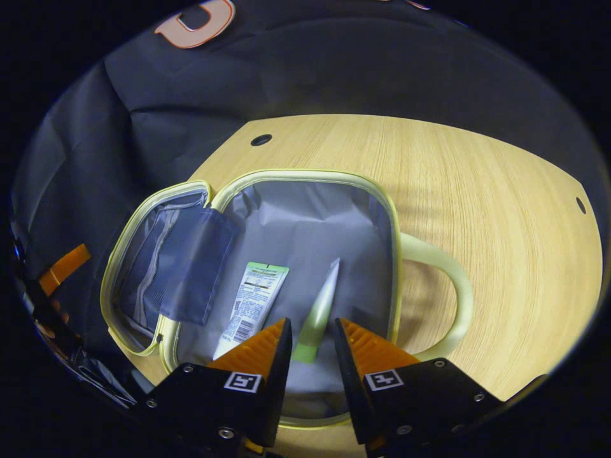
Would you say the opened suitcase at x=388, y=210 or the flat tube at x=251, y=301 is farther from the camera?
flat tube
